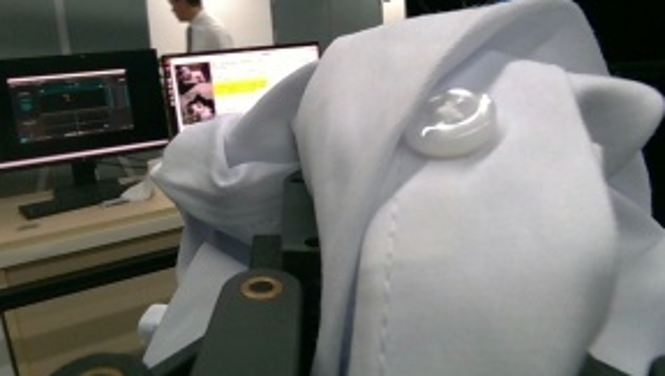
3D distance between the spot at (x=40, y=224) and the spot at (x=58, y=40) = 82 centimetres
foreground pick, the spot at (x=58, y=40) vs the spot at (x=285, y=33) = the spot at (x=58, y=40)
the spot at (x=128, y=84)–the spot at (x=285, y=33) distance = 345 centimetres
